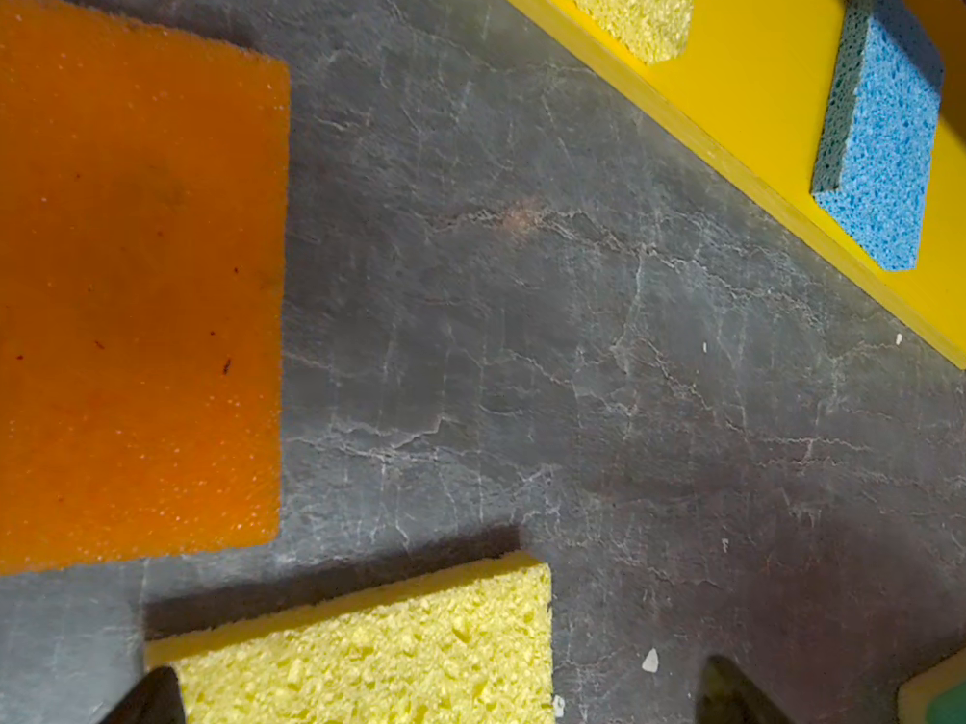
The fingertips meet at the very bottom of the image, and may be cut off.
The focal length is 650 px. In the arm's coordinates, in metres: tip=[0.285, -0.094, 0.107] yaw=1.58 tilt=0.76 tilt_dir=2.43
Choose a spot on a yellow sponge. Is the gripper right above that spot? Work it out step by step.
Yellow sponge: at (367, 710)
Going straight down, the gripper lands at: (250, 550)
Error right in the picture: about 0.028 m
Error up in the picture: about -0.041 m
Picture right, in the arm's axes = (cos(yaw), sin(yaw)) = (cos(1.58), sin(1.58)) = (-0.009, 1.000)
Picture up, in the arm's axes = (-sin(yaw), cos(yaw)) = (-1.000, -0.009)
Move = error right * picture right + error up * picture up = 0.028 * (-0.009, 1.000) + (-0.041) * (-1.000, -0.009) = (0.041, 0.028) m
Goal = tip + move = (0.285, -0.094) + (0.041, 0.028) = (0.326, -0.066) m
Distance to move = sqrt(0.041^2 + 0.028^2) = 0.050 m
Lined up (within 0.02 m)? 0.050 >= 0.02, so no
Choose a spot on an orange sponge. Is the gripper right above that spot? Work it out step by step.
Orange sponge: at (123, 262)
Going straight down, the gripper lands at: (250, 550)
Error right in the picture: about -0.036 m
Error up in the picture: about 0.068 m
Picture right, in the arm's axes = (cos(yaw), sin(yaw)) = (cos(1.58), sin(1.58)) = (-0.009, 1.000)
Picture up, in the arm's axes = (-sin(yaw), cos(yaw)) = (-1.000, -0.009)
Move = error right * picture right + error up * picture up = -0.036 * (-0.009, 1.000) + 0.068 * (-1.000, -0.009) = (-0.068, -0.037) m
Goal = tip + move = (0.285, -0.094) + (-0.068, -0.037) = (0.217, -0.131) m
Distance to move = sqrt((-0.068)^2 + (-0.037)^2) = 0.077 m
Lined up (within 0.02 m)? 0.077 >= 0.02, so no
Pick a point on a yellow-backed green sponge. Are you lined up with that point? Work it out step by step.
Yellow-backed green sponge: at (963, 706)
Going straight down, the gripper lands at: (250, 550)
Error right in the picture: about 0.377 m
Error up in the picture: about -0.122 m
Picture right, in the arm's axes = (cos(yaw), sin(yaw)) = (cos(1.58), sin(1.58)) = (-0.009, 1.000)
Picture up, in the arm's axes = (-sin(yaw), cos(yaw)) = (-1.000, -0.009)
Move = error right * picture right + error up * picture up = 0.377 * (-0.009, 1.000) + (-0.122) * (-1.000, -0.009) = (0.119, 0.378) m
Goal = tip + move = (0.285, -0.094) + (0.119, 0.378) = (0.404, 0.284) m
Distance to move = sqrt(0.119^2 + 0.378^2) = 0.396 m
Lined up (within 0.02 m)? 0.396 >= 0.02, so no
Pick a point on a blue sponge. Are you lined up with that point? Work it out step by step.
Blue sponge: at (886, 77)
Going straight down, the gripper lands at: (250, 550)
Error right in the picture: about 0.299 m
Error up in the picture: about 0.181 m
Picture right, in the arm's axes = (cos(yaw), sin(yaw)) = (cos(1.58), sin(1.58)) = (-0.009, 1.000)
Picture up, in the arm's axes = (-sin(yaw), cos(yaw)) = (-1.000, -0.009)
Move = error right * picture right + error up * picture up = 0.299 * (-0.009, 1.000) + 0.181 * (-1.000, -0.009) = (-0.184, 0.297) m
Goal = tip + move = (0.285, -0.094) + (-0.184, 0.297) = (0.101, 0.203) m
Distance to move = sqrt((-0.184)^2 + 0.297^2) = 0.349 m
Lined up (within 0.02 m)? 0.349 >= 0.02, so no
